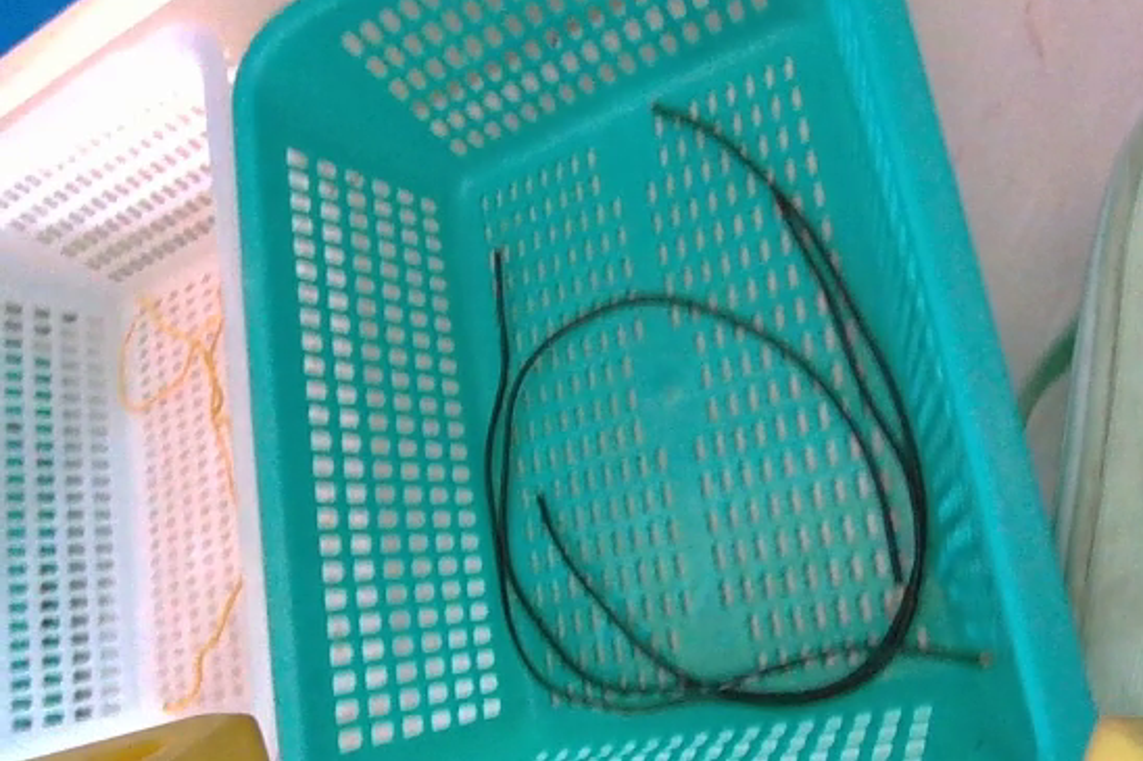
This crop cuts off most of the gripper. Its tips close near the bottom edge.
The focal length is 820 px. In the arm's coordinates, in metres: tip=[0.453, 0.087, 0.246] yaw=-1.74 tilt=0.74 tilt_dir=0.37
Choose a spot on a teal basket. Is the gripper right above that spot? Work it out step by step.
Teal basket: at (439, 119)
Spot straight below the gripper: (935, 642)
Gap right in the image ≈ -0.210 m
Gap up in the image ≈ 0.235 m
Image right, in the arm's axes = (cos(yaw), sin(yaw)) = (cos(-1.74), sin(-1.74)) = (-0.168, -0.986)
Image up, in the arm's axes = (-sin(yaw), cos(yaw)) = (0.986, -0.168)
Move = gap right × image right + gap up × image up = -0.210 × (-0.168, -0.986) + 0.235 × (0.986, -0.168) = (0.267, 0.168) m
Goal = tip + move = (0.453, 0.087) + (0.267, 0.168) = (0.720, 0.255) m
Length of the move = √(0.267² + 0.168²) = 0.315 m
Lined up (within 0.02 m)? 0.315 ≥ 0.02, so no
